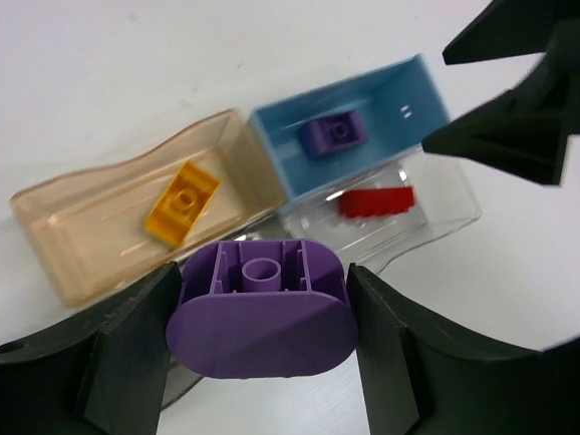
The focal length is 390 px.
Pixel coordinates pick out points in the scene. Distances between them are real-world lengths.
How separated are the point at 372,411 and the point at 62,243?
0.887ft

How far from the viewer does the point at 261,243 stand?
0.145 meters

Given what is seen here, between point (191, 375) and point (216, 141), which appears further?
point (216, 141)

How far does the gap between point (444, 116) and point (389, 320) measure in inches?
11.57

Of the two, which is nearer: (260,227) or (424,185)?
(260,227)

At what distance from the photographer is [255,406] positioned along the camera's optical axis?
32.2cm

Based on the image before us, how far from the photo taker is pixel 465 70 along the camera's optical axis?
0.459 m

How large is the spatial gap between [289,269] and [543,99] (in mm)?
139

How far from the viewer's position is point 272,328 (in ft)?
0.389

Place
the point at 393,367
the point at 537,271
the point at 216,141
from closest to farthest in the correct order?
the point at 393,367
the point at 216,141
the point at 537,271

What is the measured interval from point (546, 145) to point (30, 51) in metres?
0.367

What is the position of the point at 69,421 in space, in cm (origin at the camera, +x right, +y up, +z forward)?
(-4.0, -3.7, 6.9)

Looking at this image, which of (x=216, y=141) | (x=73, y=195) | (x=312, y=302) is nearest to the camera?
(x=312, y=302)

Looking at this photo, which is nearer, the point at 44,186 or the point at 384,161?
the point at 44,186

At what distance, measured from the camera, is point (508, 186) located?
45.2 centimetres

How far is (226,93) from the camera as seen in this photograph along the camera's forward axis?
35.8 centimetres

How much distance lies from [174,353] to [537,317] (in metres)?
0.446

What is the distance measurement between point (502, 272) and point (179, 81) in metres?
0.384

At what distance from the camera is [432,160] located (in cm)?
42.3

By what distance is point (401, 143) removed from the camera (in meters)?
0.400

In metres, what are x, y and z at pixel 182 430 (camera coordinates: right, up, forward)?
(-0.085, -0.167, 0.301)

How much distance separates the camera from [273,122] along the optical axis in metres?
0.336

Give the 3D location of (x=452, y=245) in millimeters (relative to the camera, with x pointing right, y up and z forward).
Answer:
(169, -29, 413)
